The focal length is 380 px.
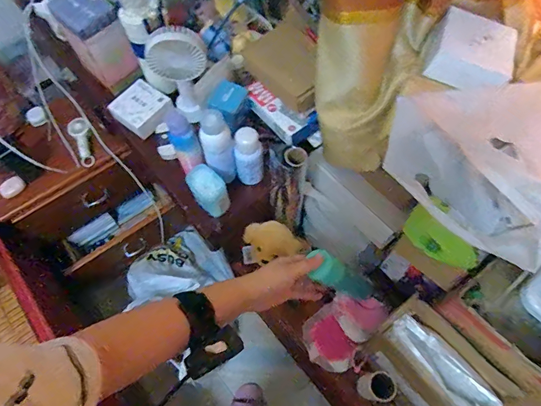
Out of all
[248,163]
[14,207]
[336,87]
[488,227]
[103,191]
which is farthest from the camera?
[103,191]

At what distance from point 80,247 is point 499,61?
1250mm

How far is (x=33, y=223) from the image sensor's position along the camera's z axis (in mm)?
1046

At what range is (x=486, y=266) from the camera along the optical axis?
535mm

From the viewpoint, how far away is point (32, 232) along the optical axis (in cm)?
107.0

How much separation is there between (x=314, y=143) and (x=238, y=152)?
0.507ft

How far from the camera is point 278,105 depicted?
69.2 centimetres

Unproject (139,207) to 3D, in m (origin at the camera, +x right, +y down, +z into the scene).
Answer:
(-0.464, 0.014, 1.330)

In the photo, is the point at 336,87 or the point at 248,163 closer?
the point at 336,87

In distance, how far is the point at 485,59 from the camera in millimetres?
529

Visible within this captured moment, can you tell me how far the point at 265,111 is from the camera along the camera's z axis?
0.698 m

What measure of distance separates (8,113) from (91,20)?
1.729 ft

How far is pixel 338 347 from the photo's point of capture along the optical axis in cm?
74.9

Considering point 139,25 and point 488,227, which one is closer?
point 488,227

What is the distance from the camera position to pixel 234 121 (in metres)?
0.711

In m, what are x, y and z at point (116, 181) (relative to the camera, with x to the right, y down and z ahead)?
(-0.468, -0.066, 1.142)

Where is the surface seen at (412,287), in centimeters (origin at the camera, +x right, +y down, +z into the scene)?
(25.5, 15.3, 70.2)

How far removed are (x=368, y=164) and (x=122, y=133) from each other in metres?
0.759

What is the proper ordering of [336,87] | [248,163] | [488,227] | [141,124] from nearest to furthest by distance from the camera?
[488,227] → [336,87] → [248,163] → [141,124]

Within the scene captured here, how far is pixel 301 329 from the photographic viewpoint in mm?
777

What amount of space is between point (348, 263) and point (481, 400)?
0.299 metres

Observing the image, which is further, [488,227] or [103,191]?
[103,191]

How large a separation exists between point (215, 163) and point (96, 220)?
29.48 inches
